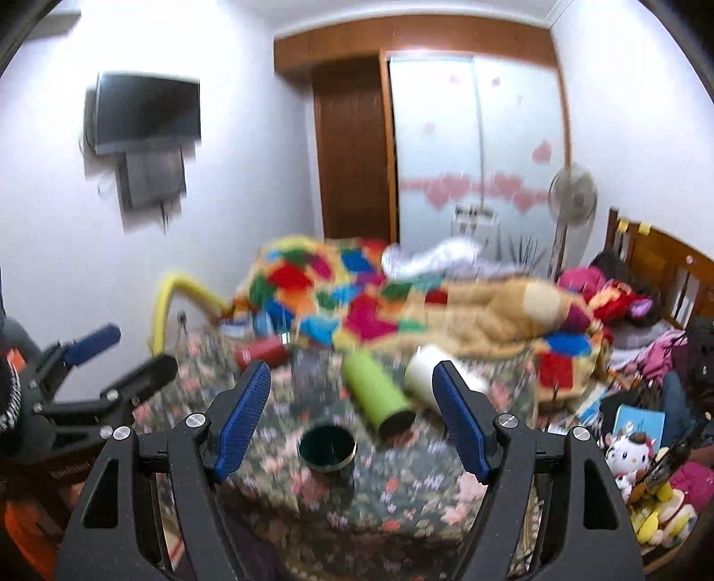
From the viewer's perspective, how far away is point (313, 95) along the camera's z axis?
2.448 m

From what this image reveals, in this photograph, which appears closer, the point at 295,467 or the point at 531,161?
the point at 295,467

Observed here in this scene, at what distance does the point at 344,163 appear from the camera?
2.703m

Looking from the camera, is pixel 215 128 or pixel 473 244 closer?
pixel 473 244

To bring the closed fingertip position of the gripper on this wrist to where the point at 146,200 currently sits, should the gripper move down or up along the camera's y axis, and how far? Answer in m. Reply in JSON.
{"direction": "up", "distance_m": 0.499}

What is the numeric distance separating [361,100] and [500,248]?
6.566 ft

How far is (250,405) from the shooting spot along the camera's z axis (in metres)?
0.087

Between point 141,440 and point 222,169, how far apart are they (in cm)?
195.4

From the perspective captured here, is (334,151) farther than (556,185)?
Yes

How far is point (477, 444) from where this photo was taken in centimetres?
6.5

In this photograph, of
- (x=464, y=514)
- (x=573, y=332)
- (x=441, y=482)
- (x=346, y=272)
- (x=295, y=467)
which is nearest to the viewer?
(x=464, y=514)

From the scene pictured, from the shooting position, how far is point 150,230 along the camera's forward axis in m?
1.145

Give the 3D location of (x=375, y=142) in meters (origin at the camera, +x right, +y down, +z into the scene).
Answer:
(0.273, -1.556, 2.501)

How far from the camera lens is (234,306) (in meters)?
1.076

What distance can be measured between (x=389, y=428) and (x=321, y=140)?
2984mm

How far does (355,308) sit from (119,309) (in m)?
1.144

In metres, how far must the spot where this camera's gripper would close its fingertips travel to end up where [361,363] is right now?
0.349

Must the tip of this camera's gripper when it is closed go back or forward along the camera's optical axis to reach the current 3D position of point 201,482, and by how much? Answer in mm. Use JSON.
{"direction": "back", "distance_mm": 80}

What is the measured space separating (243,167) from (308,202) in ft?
3.672

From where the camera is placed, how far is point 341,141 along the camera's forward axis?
102.64 inches

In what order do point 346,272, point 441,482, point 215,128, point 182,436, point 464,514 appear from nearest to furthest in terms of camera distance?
point 182,436 → point 464,514 → point 441,482 → point 346,272 → point 215,128

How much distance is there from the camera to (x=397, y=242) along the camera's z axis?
7.602 feet

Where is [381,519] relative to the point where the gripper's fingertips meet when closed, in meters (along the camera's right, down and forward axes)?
(0.041, 0.251, 0.136)

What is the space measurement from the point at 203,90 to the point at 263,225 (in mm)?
1223

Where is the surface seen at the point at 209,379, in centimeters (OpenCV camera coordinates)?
(-33.1, 20.1, 57.9)

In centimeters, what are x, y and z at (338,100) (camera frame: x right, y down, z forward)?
(-10.9, -206.9, 241.2)

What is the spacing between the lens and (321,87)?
238.7 cm
